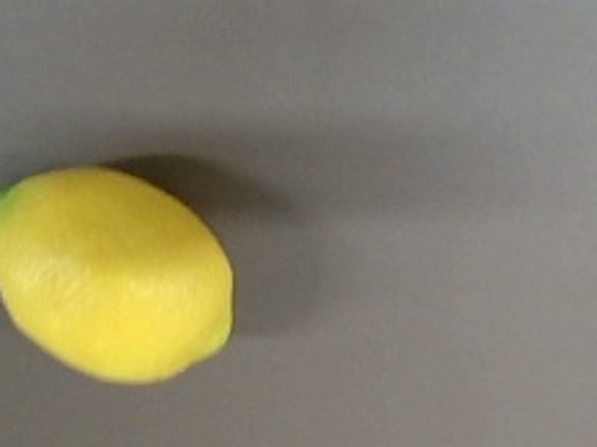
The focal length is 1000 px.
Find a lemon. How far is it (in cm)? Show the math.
Location: (107, 270)
Opposite edges: (109, 169), (109, 381)
Apparent size = 381 - 169 = 212 px
Physical size ≈ 6.9 cm
Distance = focal length × physical size / apparent size = 1000 × 6.9 / 212 = 32.5 cm
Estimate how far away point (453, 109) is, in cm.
33.7
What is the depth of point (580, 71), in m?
0.331
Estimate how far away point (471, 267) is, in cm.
35.6
